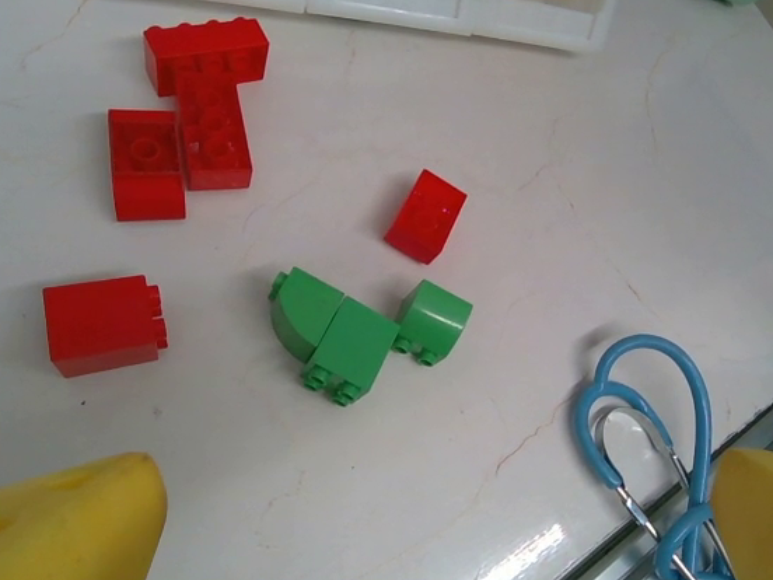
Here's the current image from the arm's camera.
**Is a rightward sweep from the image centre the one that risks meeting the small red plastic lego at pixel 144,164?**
no

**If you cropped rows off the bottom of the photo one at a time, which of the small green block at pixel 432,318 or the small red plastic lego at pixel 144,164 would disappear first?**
the small green block

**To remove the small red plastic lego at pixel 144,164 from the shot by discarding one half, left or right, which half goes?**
left

